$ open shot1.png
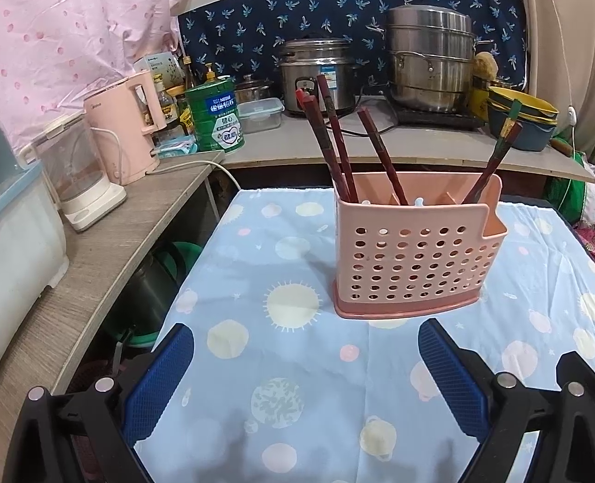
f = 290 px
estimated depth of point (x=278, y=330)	30.1 cm
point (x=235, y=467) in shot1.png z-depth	19.0 cm
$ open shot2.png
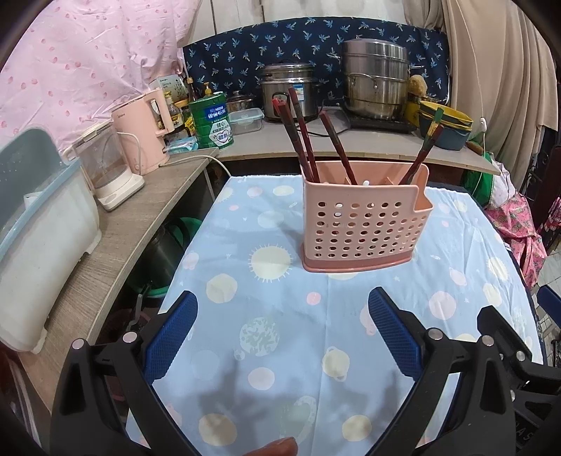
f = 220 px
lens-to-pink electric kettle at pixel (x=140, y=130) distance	48.8 cm
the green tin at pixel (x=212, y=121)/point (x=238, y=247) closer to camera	Point (x=238, y=247)
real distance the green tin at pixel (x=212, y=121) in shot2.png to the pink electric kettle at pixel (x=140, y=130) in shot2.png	23.3 cm
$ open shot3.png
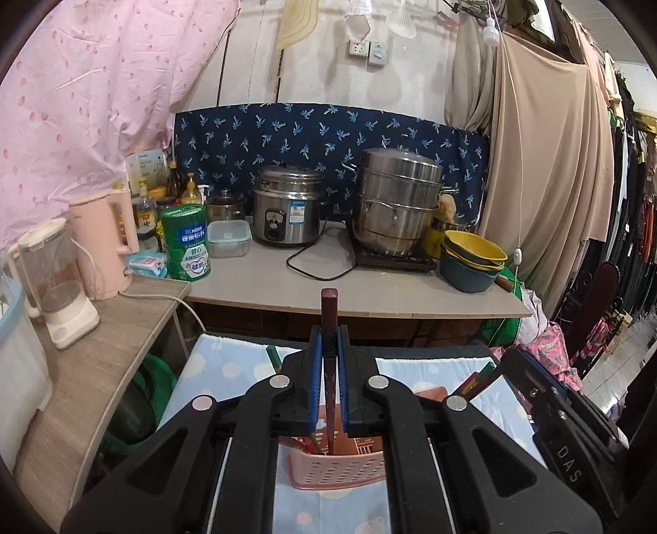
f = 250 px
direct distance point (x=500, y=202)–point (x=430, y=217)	50.5 cm
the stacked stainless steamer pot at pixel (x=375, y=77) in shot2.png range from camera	56.7 cm
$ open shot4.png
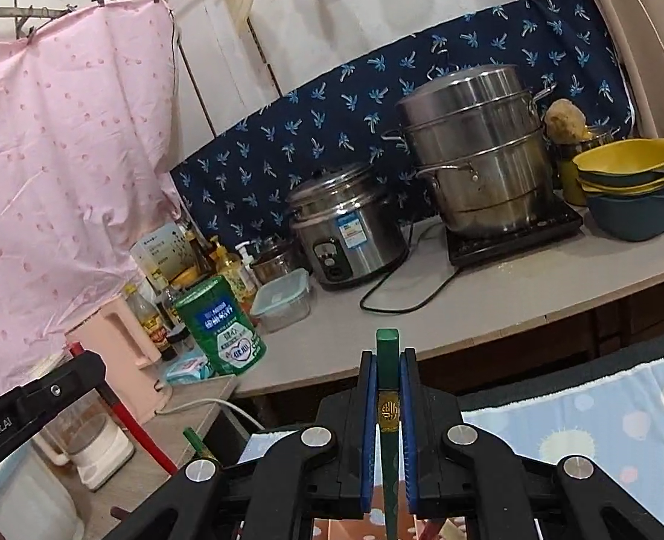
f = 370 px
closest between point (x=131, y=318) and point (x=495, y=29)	Point (x=131, y=318)
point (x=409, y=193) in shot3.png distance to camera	67.6 cm
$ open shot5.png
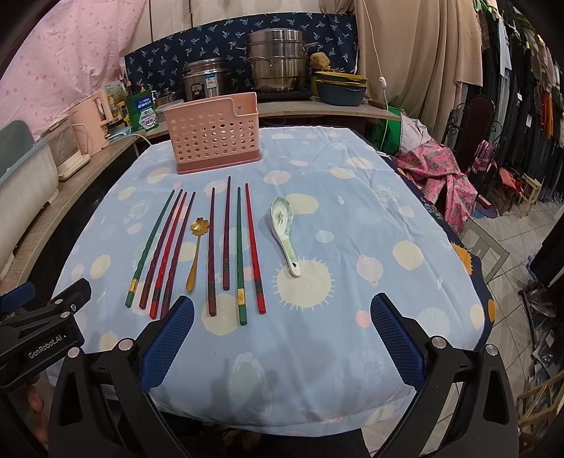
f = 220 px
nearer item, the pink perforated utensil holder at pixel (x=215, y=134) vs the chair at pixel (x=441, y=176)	The pink perforated utensil holder
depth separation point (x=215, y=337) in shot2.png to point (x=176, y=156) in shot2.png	38.5 cm
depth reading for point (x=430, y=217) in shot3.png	74.6 cm
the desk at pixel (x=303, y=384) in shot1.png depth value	25.1 cm
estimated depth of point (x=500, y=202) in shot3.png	92.3 cm
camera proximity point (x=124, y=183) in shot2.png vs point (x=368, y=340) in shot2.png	Point (x=368, y=340) in shot2.png
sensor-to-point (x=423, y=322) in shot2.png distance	22.5 cm
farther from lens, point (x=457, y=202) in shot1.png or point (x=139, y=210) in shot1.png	Point (x=139, y=210) in shot1.png
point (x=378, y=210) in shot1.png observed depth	21.7 cm
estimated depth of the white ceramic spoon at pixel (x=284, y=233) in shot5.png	28.6 cm
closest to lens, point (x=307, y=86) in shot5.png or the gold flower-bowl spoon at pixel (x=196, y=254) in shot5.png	The gold flower-bowl spoon at pixel (x=196, y=254) in shot5.png
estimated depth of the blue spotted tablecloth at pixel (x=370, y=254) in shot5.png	26.0 cm
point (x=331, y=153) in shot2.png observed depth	58.5 cm
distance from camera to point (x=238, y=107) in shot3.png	85.1 cm
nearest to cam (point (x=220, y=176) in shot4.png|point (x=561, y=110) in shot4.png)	Point (x=561, y=110) in shot4.png
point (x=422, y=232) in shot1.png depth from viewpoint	23.1 cm
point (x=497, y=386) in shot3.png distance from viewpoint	41.8 cm
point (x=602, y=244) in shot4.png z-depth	55.4 cm
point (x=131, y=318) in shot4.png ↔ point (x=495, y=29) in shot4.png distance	110.8 cm
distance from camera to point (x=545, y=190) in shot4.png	65.0 cm
